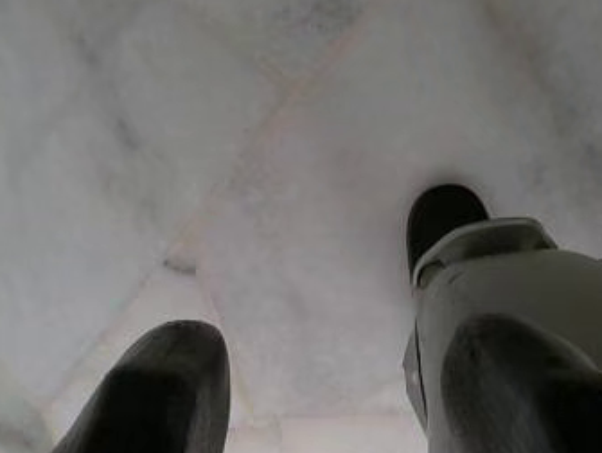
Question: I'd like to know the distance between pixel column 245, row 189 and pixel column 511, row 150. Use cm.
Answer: 22.2 cm.

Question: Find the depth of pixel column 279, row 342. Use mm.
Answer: 634 mm.

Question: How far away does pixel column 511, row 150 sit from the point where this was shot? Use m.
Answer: 0.607 m.

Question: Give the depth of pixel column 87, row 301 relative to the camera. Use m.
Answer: 0.653 m.

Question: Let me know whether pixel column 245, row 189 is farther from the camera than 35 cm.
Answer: Yes.

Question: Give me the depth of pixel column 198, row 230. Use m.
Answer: 0.636 m.

